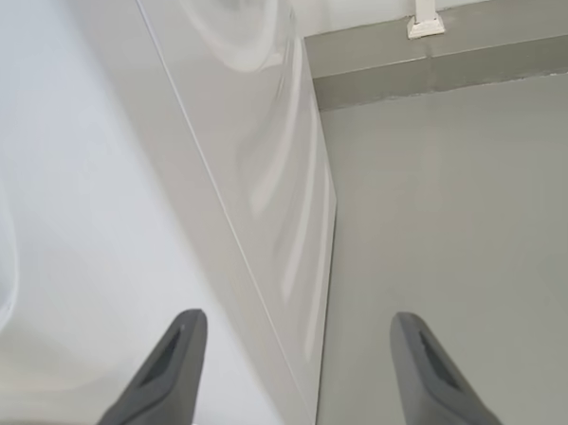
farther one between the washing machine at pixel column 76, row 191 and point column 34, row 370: Point column 34, row 370.
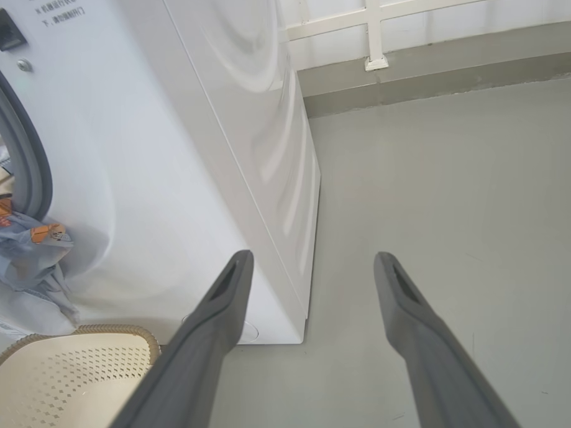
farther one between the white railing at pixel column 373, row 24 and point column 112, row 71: The white railing at pixel column 373, row 24.
